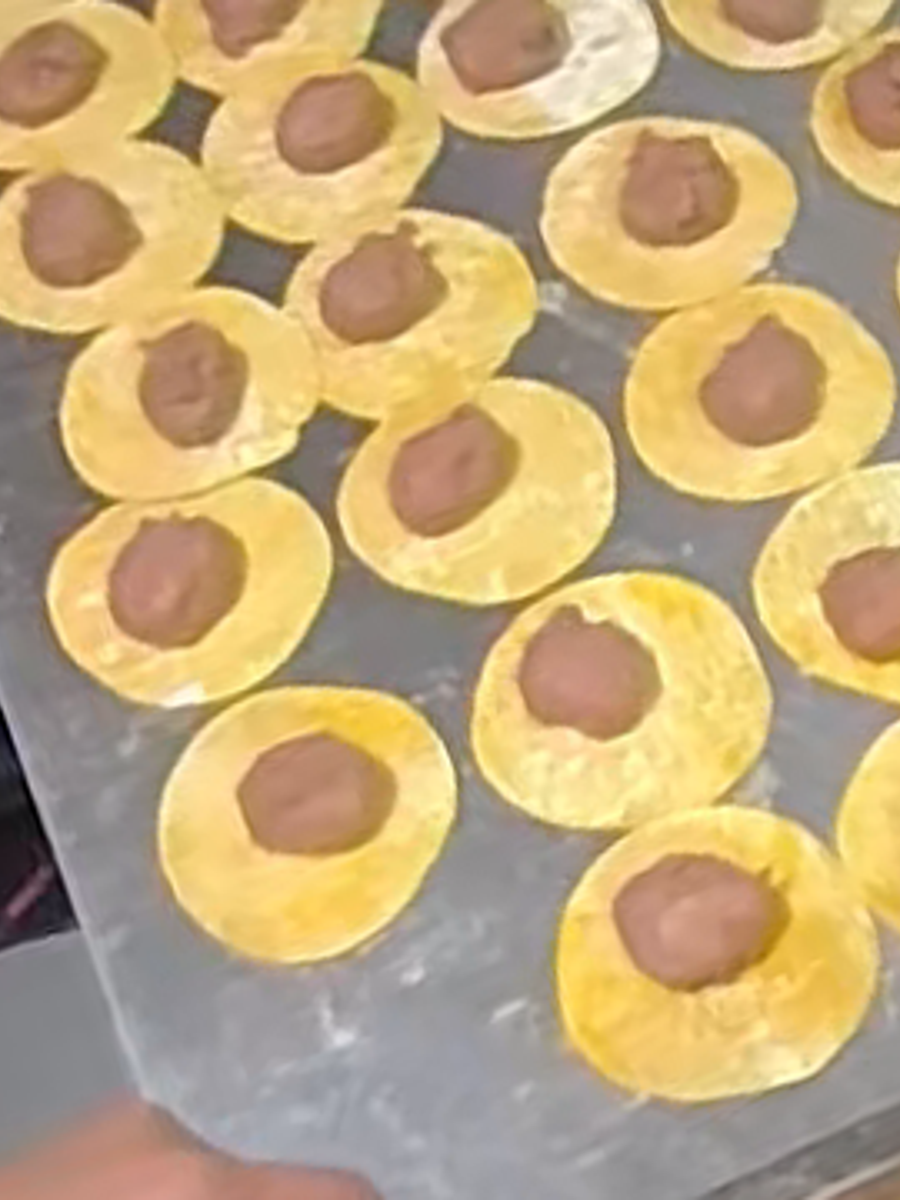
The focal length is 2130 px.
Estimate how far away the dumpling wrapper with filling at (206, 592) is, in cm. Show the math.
Edges: (44, 582), (331, 582)
Real span ≈ 8.6 cm
Apparent span = 331 − 44 = 287 px
Depth = focal length × real span / apparent span = 2130 × 8.6 / 287 = 63.8 cm
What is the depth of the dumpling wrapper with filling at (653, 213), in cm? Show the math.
Edges: (540, 211), (797, 210)
Real span ≈ 8.6 cm
Apparent span = √((797 − 540)² + (211 − 210)²) = 257 px
Depth = focal length × real span / apparent span = 2130 × 8.6 / 257 = 71.3 cm
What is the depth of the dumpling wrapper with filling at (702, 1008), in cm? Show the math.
Edges: (553, 956), (882, 958)
Real span ≈ 8.7 cm
Apparent span = √((882 − 553)² + (958 − 956)²) = 329 px
Depth = focal length × real span / apparent span = 2130 × 8.7 / 329 = 56.3 cm
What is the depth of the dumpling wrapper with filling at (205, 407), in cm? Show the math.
Edges: (59, 394), (321, 394)
Real span ≈ 8.3 cm
Apparent span = 321 − 59 = 262 px
Depth = focal length × real span / apparent span = 2130 × 8.3 / 262 = 67.5 cm
